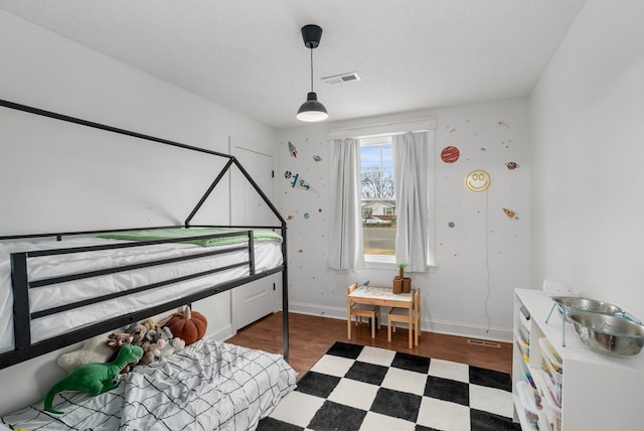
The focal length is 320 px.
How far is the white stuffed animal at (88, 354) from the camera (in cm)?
205.3
